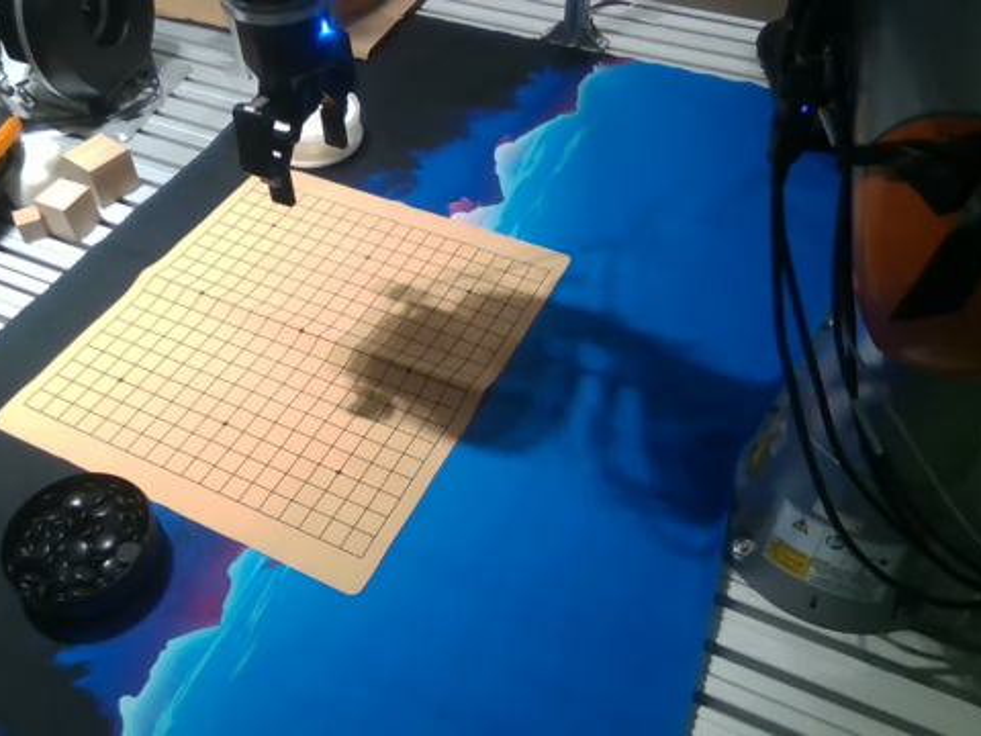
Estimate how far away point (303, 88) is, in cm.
75.2
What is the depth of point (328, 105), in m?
0.832
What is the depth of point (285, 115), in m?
0.754
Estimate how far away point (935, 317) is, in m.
0.496
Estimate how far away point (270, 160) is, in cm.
74.7
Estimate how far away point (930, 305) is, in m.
0.495
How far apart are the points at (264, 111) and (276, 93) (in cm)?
2.4
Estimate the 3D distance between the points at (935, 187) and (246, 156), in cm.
49.4
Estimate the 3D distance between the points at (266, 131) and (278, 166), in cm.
4.1
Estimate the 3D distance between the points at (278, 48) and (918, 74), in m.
0.440
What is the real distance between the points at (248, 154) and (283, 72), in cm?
7.2
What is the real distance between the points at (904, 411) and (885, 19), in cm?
29.0
